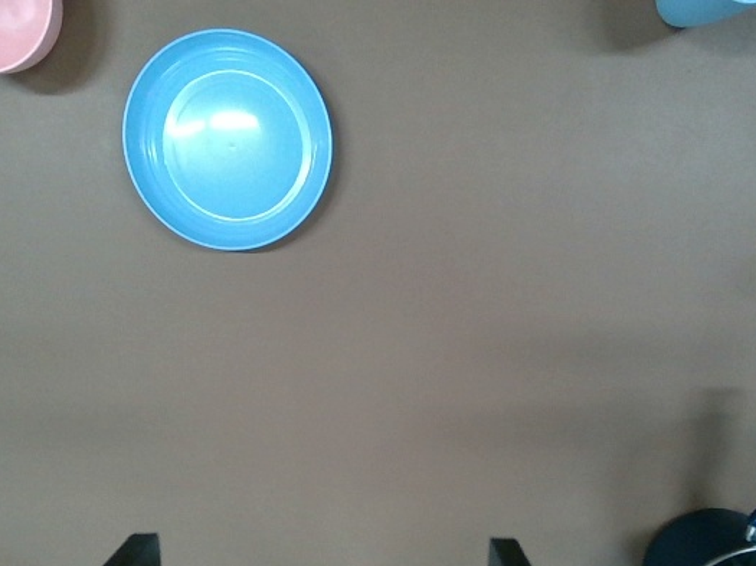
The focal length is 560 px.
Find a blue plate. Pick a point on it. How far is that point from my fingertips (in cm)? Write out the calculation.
Where the fingertips would meet: at (329, 550), depth ~ 16.4 cm
Blue plate: at (226, 126), depth ~ 54.0 cm
Ahead = object depth - fingertip depth = 54.0 - 16.4 = 37.6 cm
Right of the fingertips ~ -12.5 cm
Down from the fingertips ~ -27.6 cm
Total distance = sqrt(ahead**2 + right**2 + down**2) = sqrt(37.6**2 + (-12.5)**2 + (-27.6)**2) = 48.3 cm
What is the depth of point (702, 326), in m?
0.592
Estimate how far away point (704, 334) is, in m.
0.595
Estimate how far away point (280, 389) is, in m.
0.614
